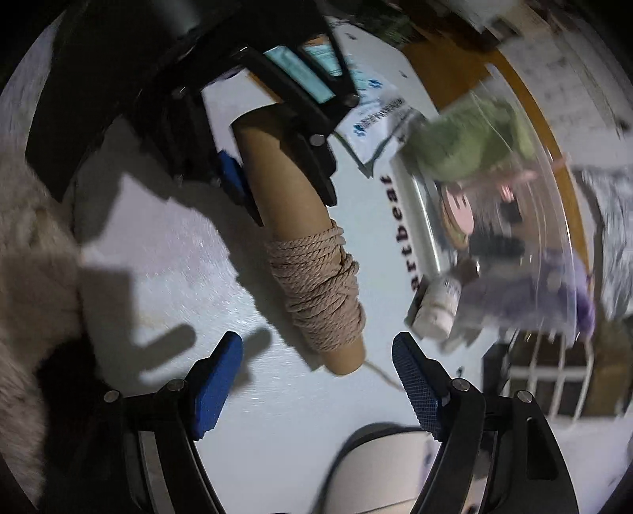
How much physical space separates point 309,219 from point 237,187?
0.172 feet

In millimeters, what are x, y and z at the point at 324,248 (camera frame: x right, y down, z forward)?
(3, -14, 148)

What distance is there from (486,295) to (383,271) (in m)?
0.164

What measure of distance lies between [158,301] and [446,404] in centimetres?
18.3

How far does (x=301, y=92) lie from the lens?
0.089 metres

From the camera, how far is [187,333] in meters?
0.159

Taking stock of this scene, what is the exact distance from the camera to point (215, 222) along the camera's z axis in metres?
0.182

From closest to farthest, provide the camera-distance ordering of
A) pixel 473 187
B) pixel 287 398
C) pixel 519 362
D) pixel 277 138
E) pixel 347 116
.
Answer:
pixel 277 138 < pixel 287 398 < pixel 347 116 < pixel 473 187 < pixel 519 362

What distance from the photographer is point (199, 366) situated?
8.2cm

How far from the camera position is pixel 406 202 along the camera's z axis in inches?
12.64

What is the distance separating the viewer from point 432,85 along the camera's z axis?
89.7 cm

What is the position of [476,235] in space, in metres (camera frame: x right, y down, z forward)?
(0.286, -0.067, 0.376)

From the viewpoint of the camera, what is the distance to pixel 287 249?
145 millimetres

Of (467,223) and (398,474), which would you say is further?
(467,223)

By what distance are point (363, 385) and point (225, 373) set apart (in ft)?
0.624

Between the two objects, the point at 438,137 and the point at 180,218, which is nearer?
the point at 180,218

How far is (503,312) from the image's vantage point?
0.257 meters

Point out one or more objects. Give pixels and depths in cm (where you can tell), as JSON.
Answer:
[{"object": "white pill bottle", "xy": [435, 308], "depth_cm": 26.6}, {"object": "clear plastic container", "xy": [554, 186]}]
